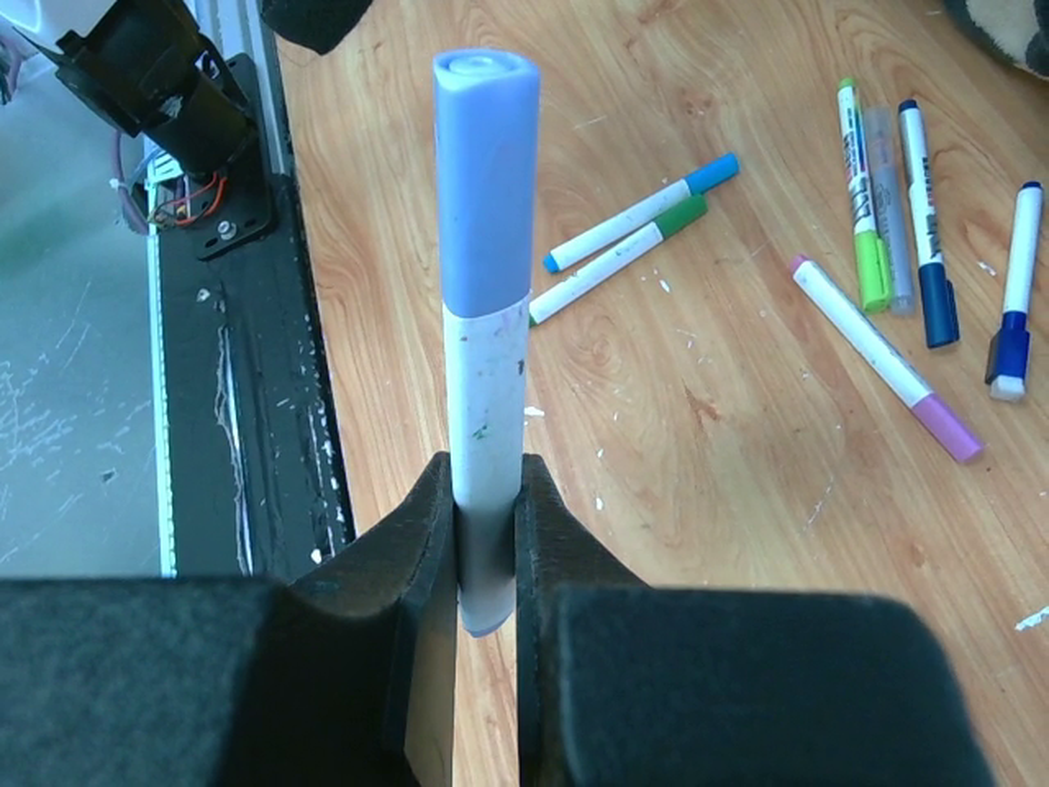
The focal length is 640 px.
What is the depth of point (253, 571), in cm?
37.2
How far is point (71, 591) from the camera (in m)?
0.034
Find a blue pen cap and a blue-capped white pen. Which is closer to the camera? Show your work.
Blue pen cap: pixel (485, 89), depth ≈ 6.8 cm
Blue-capped white pen: pixel (1007, 359), depth ≈ 27.6 cm
Compare the depths: 6.8 < 27.6
Closer: blue pen cap
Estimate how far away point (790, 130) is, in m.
0.361
